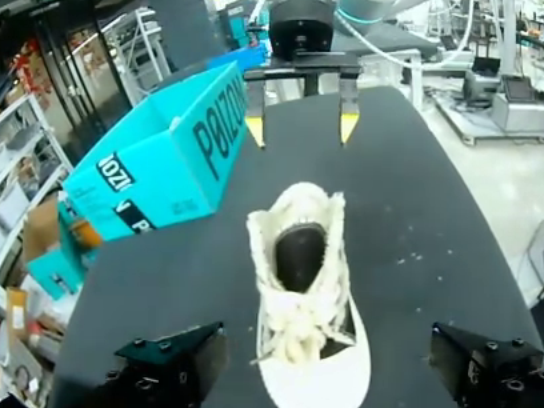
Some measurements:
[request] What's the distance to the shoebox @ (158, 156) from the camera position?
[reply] ~0.381 m.
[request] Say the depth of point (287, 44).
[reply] ~0.284 m.
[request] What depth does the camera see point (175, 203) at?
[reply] ~0.439 m.
